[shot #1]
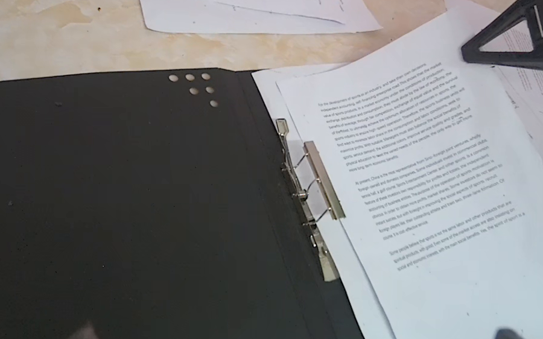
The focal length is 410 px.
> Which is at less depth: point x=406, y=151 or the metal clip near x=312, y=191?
the metal clip near x=312, y=191
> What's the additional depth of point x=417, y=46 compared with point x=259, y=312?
13.0 cm
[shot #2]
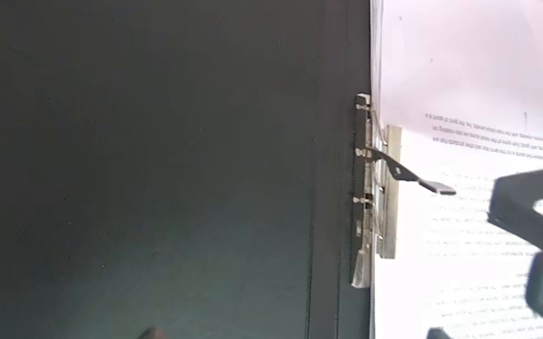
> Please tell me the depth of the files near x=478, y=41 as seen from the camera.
26.6 cm
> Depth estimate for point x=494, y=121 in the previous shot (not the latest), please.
39.9 cm
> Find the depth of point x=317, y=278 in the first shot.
31.5 cm
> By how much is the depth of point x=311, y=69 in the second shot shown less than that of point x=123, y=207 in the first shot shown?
8.3 cm
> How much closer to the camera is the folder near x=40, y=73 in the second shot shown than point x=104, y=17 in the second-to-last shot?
21.6 cm
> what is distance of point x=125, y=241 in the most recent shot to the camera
17.3 cm
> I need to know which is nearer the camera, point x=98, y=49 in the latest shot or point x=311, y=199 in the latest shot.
point x=98, y=49 in the latest shot
